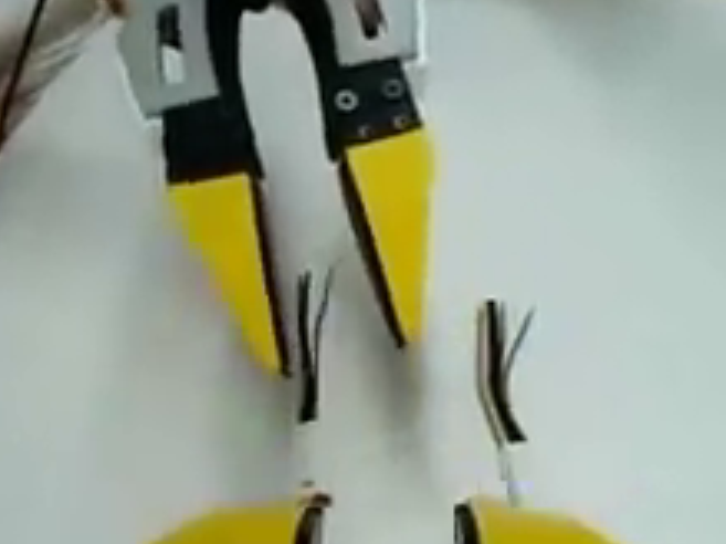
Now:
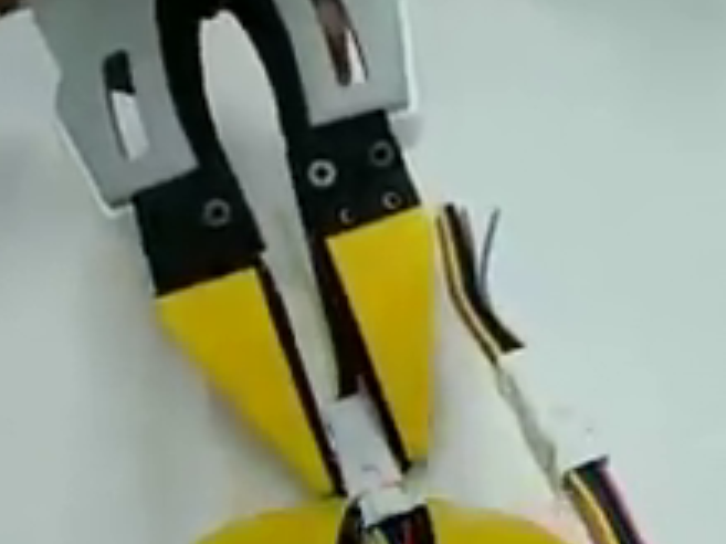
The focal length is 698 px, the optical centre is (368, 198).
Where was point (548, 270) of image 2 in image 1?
[564, 373]
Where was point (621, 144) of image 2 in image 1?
[655, 263]
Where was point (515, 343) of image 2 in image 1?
[520, 436]
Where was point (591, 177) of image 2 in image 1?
[621, 292]
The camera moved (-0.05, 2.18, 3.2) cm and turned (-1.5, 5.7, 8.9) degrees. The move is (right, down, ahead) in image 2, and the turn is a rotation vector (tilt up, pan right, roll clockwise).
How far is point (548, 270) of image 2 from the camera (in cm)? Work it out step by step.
Match in image 1: (564, 373)
Lens distortion: too large to triangulate
Estimated depth ~ 18.5 cm
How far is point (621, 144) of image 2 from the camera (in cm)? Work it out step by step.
Match in image 1: (655, 263)
Lens distortion: too large to triangulate
Estimated depth ~ 23.2 cm
